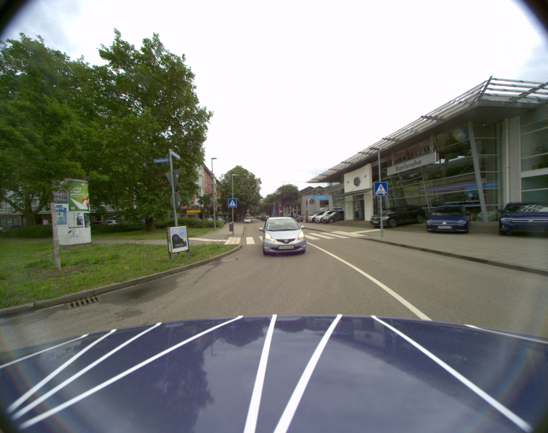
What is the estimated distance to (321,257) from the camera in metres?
7.44

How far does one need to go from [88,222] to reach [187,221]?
618 inches

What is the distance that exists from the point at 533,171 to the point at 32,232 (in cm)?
4364

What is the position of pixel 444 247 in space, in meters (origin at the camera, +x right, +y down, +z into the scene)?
(7.02, 1.18, 7.99)

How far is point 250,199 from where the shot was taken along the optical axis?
53395 mm

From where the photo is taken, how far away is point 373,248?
8.88 m

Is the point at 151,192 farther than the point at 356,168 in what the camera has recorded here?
No

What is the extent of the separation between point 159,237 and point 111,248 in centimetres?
515

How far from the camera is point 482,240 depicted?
8.99 m

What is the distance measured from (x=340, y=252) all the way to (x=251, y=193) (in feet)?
158

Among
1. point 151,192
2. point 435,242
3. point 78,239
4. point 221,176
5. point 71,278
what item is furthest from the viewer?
point 221,176

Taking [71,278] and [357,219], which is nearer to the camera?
[71,278]

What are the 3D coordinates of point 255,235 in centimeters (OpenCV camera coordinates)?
(-172, 150, 1727)

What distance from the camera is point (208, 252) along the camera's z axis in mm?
8748

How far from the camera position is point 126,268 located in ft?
20.1

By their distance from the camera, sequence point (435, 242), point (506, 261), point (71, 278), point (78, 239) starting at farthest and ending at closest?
point (78, 239) → point (435, 242) → point (506, 261) → point (71, 278)

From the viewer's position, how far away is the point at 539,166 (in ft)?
39.1

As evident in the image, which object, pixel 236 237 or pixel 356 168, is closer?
pixel 236 237

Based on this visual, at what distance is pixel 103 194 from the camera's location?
22624 mm

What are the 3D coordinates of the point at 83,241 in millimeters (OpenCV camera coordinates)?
(-10673, 1287, 10714)

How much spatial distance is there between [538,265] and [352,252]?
4.82 meters

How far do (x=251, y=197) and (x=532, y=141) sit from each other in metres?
47.6

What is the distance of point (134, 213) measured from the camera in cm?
1752
